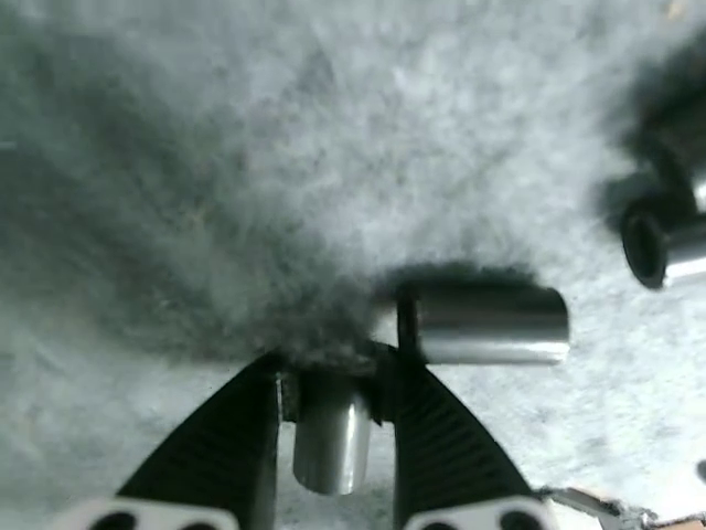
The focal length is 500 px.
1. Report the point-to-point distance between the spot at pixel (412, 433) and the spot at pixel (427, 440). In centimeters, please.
0.3
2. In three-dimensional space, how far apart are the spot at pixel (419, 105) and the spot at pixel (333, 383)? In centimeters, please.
6.0
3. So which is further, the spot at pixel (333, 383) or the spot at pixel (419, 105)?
spot at pixel (333, 383)
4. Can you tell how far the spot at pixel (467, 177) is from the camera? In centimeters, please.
9.2
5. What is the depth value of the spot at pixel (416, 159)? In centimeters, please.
8.8
